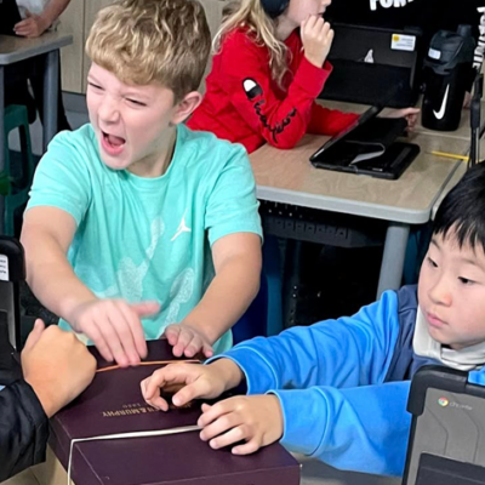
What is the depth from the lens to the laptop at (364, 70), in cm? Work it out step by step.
Edges: (327, 59), (419, 68)
Real span parallel to the image plane ≈ 24.2 cm
Apparent span = √((419 - 327)² + (68 - 59)²) = 92 px
Focal length ≈ 970 px
Distance from the camera = focal length · real span / apparent span = 970 · 24.2 / 92 = 255.2 cm
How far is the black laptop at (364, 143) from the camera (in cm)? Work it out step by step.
Edges: (314, 153), (419, 153)
Real span parallel to the image plane ≈ 25.5 cm
Apparent span = 419 - 314 = 105 px
Distance from the camera = focal length · real span / apparent span = 970 · 25.5 / 105 = 235.6 cm
